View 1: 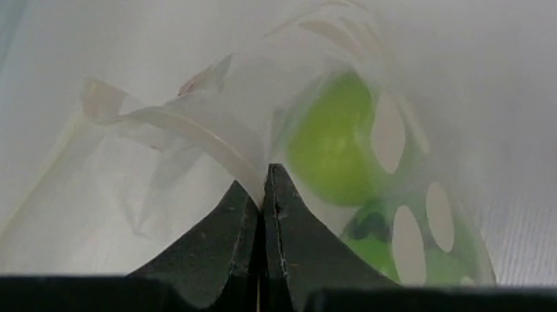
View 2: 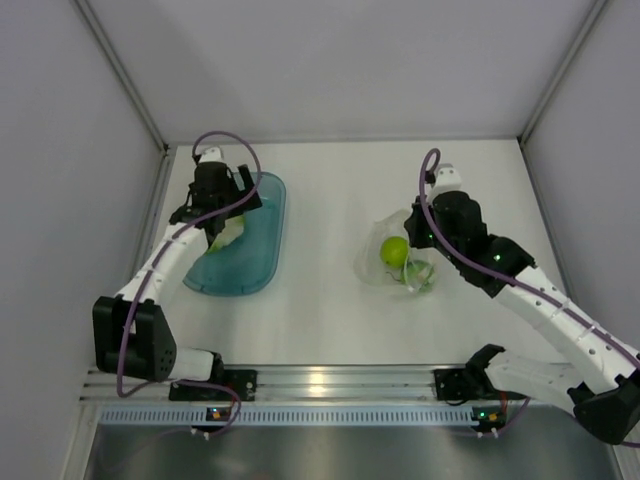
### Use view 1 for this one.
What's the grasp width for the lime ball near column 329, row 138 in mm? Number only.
54

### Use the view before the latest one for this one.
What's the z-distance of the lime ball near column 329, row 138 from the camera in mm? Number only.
359

